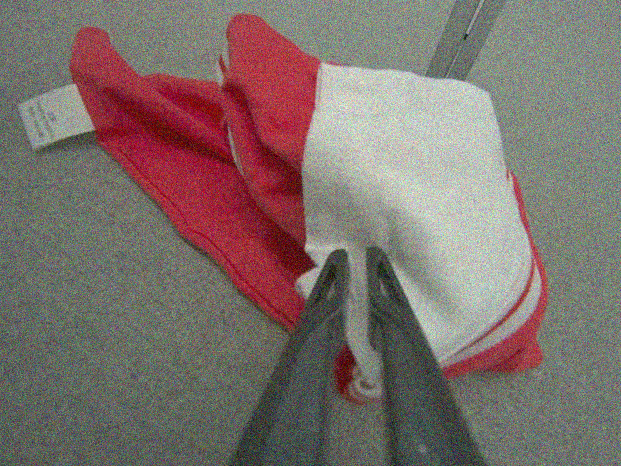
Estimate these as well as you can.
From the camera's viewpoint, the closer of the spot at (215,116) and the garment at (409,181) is the garment at (409,181).
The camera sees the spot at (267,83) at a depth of 124 millimetres.
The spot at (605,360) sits 144 millimetres from the camera.
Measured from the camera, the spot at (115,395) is 112 millimetres away.
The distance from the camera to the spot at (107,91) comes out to 173 millimetres.
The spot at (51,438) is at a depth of 103 millimetres.
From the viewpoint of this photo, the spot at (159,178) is 168 millimetres away.
